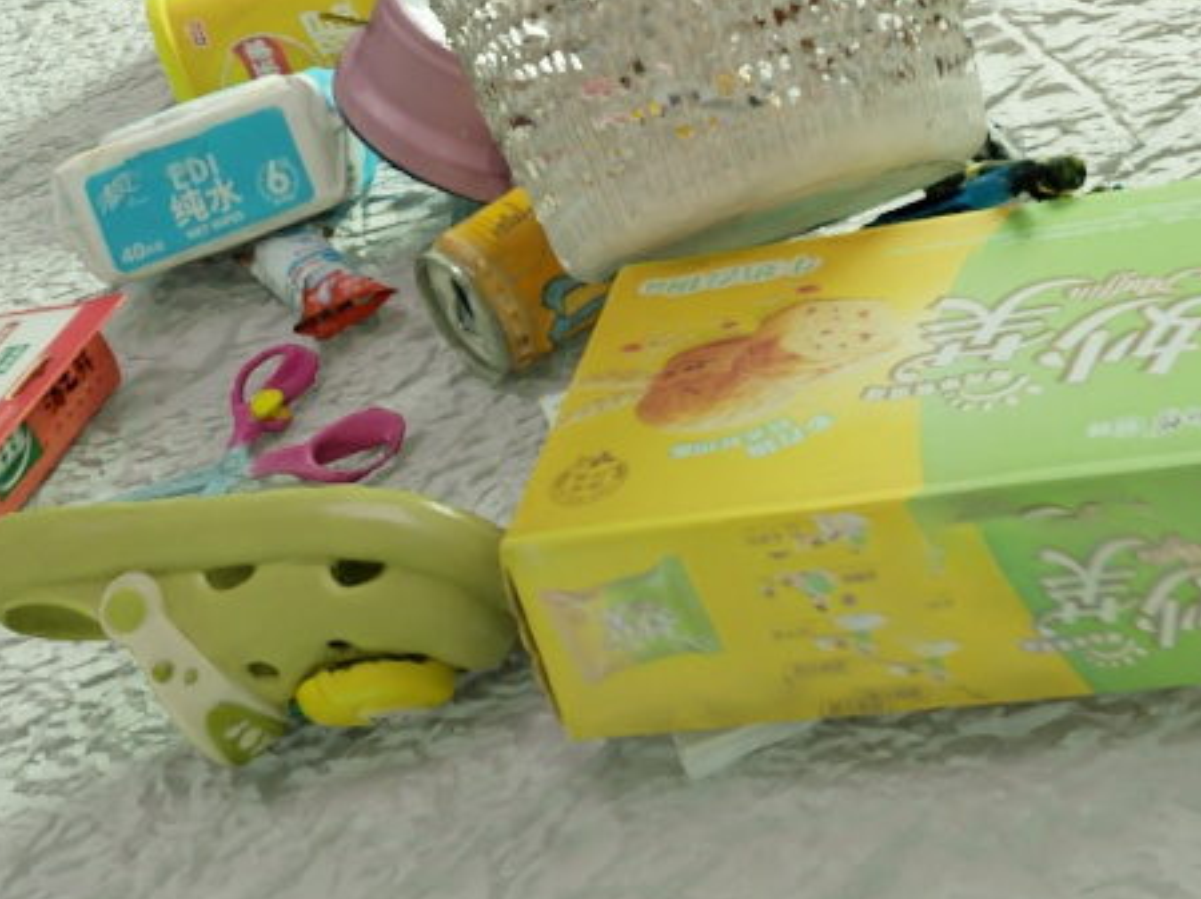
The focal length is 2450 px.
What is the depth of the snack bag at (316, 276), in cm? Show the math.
Opposite edges: (282, 231), (354, 325)
Actual size across the view ≈ 4.8 cm
Size in pixels = sqrt((354 - 282)^2 + (325 - 231)^2) = 118 px
Depth = focal length * actual size / size in pixels = 2450 * 4.8 / 118 = 99.7 cm
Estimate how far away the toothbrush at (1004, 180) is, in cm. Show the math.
Opposite edges: (923, 194), (1087, 170)
Actual size across the view ≈ 5.5 cm
Size in pixels = sqrt((1087 - 923)^2 + (194 - 170)^2) = 166 px
Depth = focal length * actual size / size in pixels = 2450 * 5.5 / 166 = 81.2 cm
